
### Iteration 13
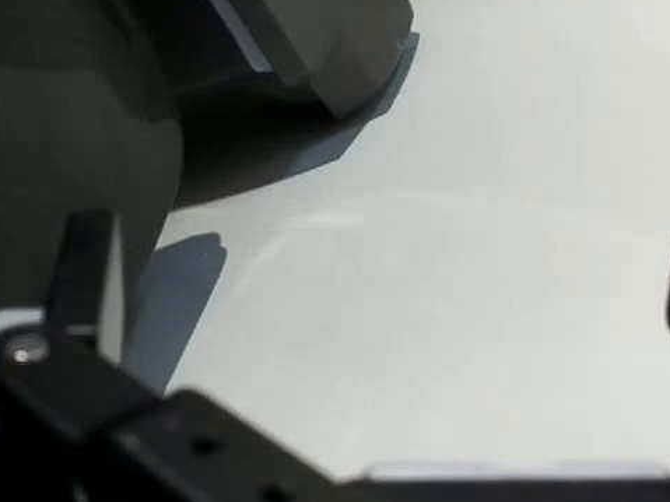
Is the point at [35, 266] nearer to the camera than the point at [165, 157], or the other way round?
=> the point at [35, 266]
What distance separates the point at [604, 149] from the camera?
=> 49 centimeters
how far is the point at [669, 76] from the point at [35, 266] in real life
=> 33 centimeters
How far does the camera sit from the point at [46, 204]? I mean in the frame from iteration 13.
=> 39 centimeters
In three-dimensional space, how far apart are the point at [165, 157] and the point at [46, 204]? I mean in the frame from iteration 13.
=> 11 centimeters

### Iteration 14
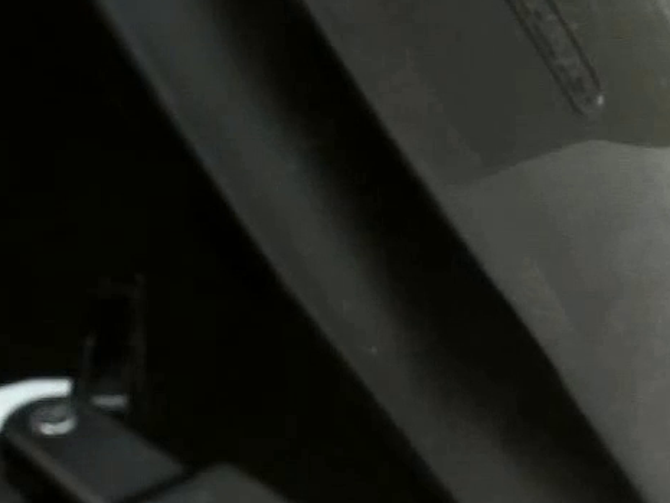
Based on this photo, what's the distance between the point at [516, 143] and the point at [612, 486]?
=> 6 centimeters
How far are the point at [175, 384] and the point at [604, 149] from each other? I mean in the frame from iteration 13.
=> 23 centimeters
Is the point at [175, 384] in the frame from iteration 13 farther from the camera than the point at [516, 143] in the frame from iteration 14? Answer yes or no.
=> yes
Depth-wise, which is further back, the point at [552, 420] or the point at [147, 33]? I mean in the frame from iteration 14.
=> the point at [552, 420]
